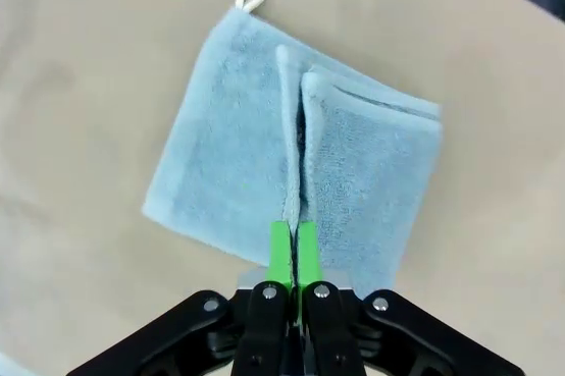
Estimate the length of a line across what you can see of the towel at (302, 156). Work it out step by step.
Physical size ≈ 20.4 cm
Edge pixels: (180, 110), (420, 201)
Size in pixels = sqrt((420 - 180)^2 + (201 - 110)^2) = 257 px
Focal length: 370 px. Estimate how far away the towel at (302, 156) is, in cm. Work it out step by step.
Depth = focal length * physical size / size in pixels = 370 * 20.4 / 257 = 29.4 cm
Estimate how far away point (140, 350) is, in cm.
8.1
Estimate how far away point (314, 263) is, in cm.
12.1
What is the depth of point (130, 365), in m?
0.076
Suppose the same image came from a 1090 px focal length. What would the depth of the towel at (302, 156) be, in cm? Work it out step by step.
Depth = focal length * physical size / size in pixels = 1090 * 20.4 / 257 = 86.5 cm
